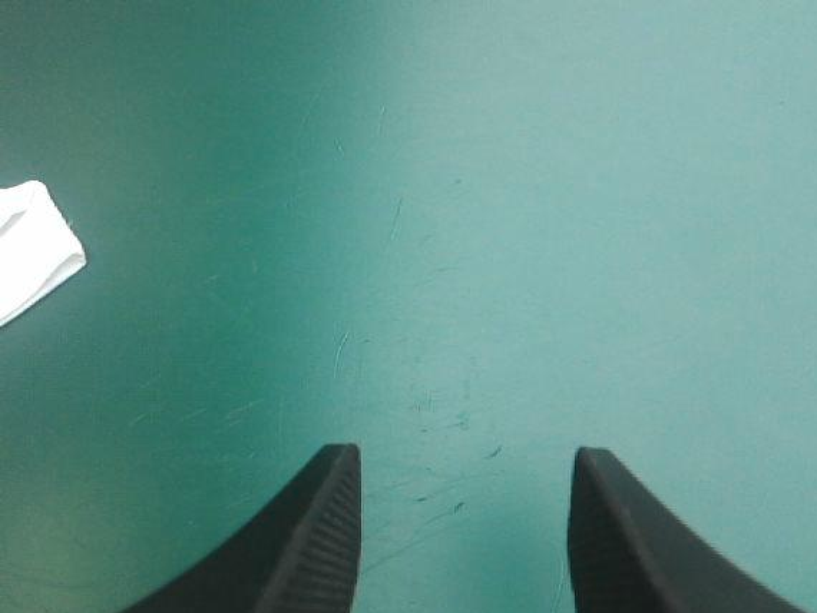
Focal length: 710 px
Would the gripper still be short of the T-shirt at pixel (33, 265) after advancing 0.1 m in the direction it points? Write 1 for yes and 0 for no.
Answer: 1
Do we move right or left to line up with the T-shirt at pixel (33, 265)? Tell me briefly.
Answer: Left, that's it.
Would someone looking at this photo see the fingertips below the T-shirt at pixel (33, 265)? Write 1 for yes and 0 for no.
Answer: 1.
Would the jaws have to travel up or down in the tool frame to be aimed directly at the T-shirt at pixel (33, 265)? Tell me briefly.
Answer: You'd move down.
